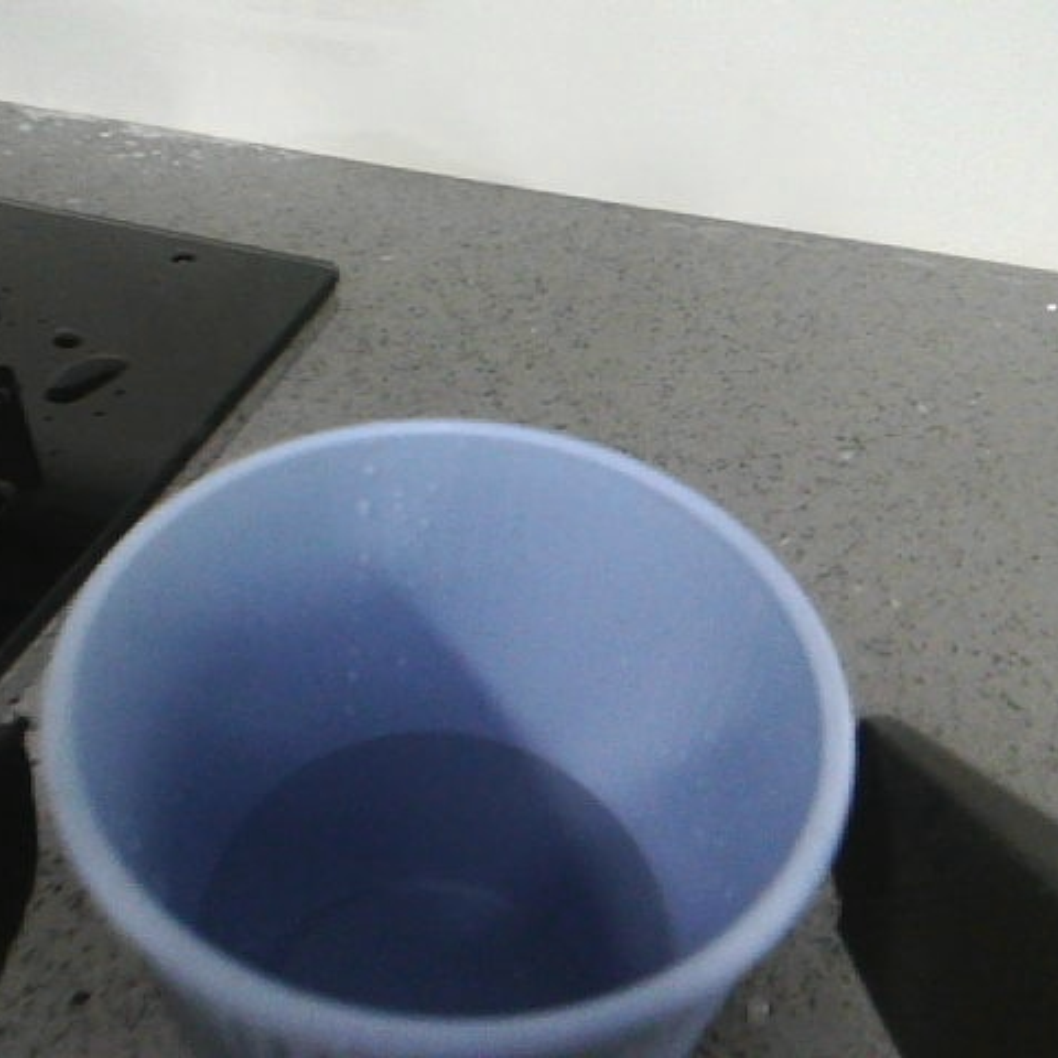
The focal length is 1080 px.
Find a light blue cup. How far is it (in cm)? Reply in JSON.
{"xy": [450, 732], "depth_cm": 16.6}
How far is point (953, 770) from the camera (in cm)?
9.5
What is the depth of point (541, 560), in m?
0.154
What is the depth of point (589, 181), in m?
0.450
